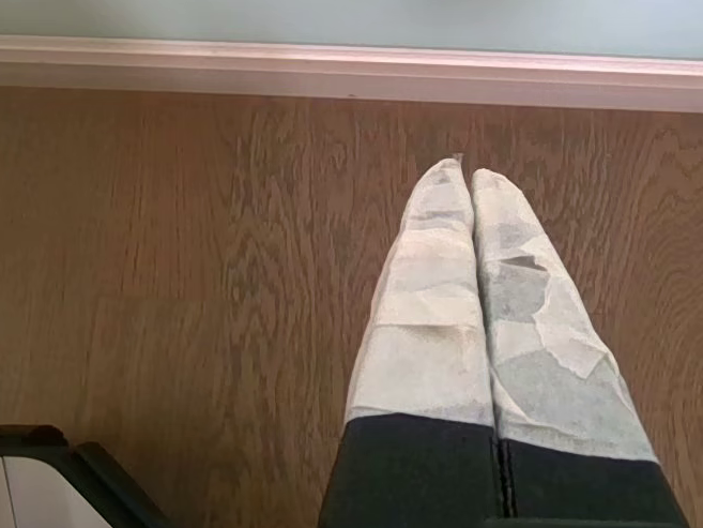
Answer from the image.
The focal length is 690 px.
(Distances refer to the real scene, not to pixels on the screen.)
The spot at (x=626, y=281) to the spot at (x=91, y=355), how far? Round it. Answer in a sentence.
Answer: From the spot at (x=626, y=281) to the spot at (x=91, y=355) it is 55 cm.
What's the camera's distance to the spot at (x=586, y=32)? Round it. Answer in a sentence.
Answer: The spot at (x=586, y=32) has a depth from the camera of 61 cm.
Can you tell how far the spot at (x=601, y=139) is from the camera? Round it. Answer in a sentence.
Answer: The range from the camera to the spot at (x=601, y=139) is 73 cm.
